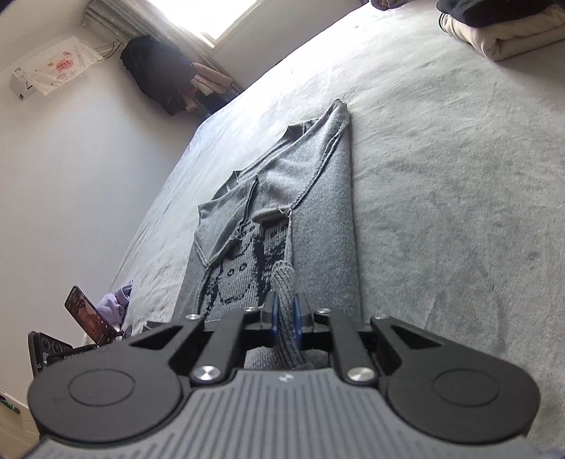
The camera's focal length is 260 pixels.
> What's the depth to the surface at (152, 308), in cm? Tell me briefly.
Maybe 46.4 centimeters.
> How far back from the lens is the surface at (158, 145), in cm? Tell me briefly.
200.7 centimeters.
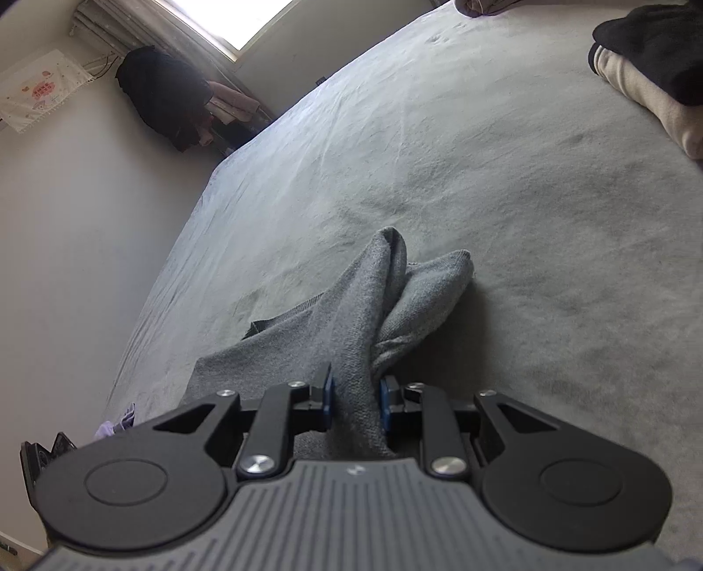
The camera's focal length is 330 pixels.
> What's the depth to the surface at (400, 120), in cm? Tell me briefly.
Maybe 43.6 centimeters.
> How far back from the lens is the surface at (119, 204), in cm? Tell me briefly.
154.6 centimeters.
